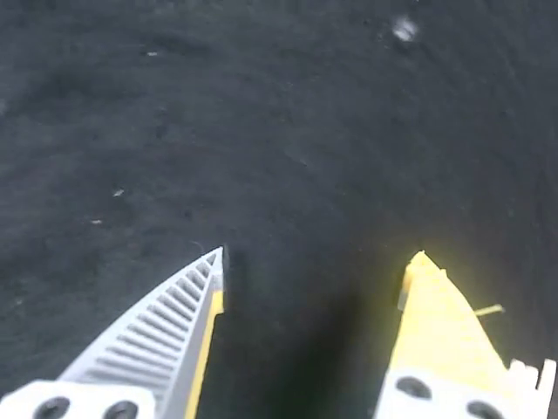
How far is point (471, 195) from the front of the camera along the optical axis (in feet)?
0.558

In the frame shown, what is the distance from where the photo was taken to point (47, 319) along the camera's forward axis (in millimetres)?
127

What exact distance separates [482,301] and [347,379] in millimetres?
69

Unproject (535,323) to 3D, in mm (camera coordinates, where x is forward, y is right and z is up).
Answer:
(179, 117, -52)

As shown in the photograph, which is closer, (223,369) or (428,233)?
(223,369)

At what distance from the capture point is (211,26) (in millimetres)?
141

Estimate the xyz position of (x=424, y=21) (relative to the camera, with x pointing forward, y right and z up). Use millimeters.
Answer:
(163, 60, 78)

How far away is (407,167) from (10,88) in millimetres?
144

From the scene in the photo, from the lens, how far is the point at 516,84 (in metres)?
0.175

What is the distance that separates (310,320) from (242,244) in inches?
1.56

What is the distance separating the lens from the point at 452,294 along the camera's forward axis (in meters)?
0.109

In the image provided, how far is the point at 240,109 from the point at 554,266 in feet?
0.523

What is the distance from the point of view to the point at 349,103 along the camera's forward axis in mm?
155

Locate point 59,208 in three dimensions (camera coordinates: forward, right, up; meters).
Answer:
(0.128, -0.071, 0.001)

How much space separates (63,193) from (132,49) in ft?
0.175

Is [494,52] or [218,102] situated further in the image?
[494,52]

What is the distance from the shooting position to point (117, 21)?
13.2 cm

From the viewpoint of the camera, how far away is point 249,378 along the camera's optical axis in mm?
144

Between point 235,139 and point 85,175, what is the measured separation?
0.052 metres

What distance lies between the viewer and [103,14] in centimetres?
13.1

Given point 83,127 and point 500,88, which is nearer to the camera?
point 83,127
